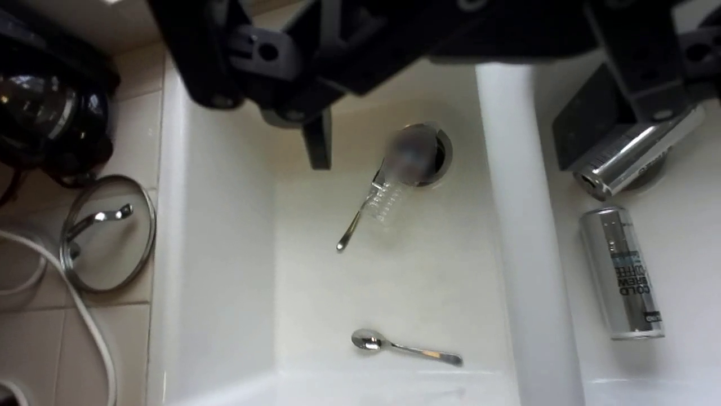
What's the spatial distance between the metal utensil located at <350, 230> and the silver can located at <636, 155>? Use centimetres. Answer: That's roughly 21.4 cm.
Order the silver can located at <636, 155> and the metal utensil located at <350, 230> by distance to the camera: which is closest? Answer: It's the silver can.
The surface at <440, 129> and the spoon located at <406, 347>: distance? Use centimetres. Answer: The distance is about 17.9 cm.
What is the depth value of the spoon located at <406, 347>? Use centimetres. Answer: It's roughly 32.4 cm from the lens.
